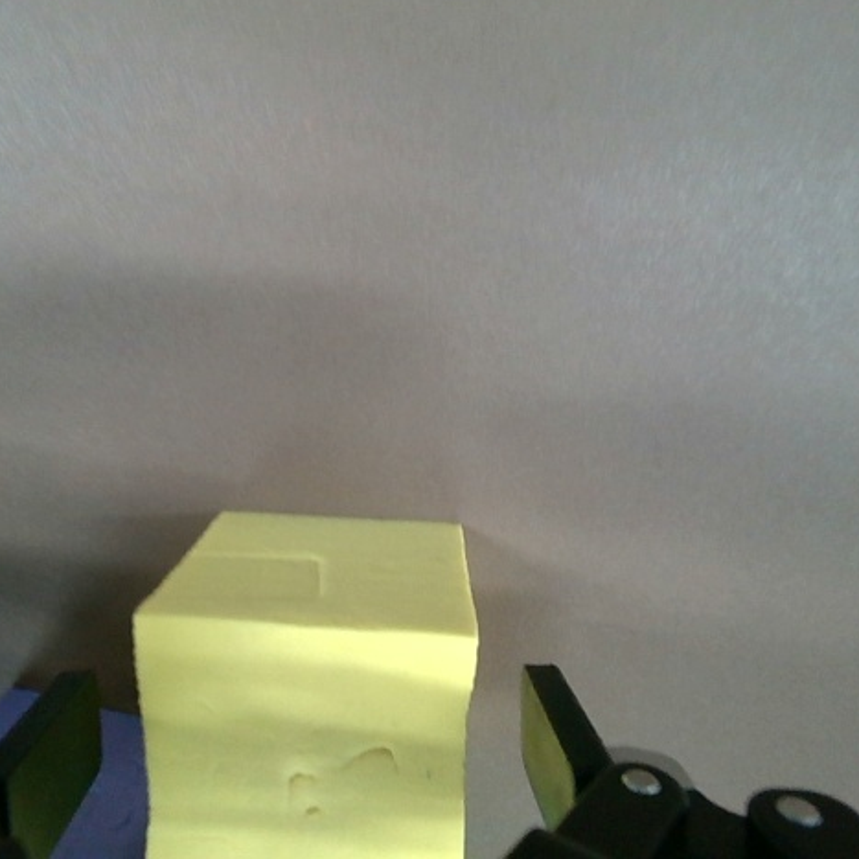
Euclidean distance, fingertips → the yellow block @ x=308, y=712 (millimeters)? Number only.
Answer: 41
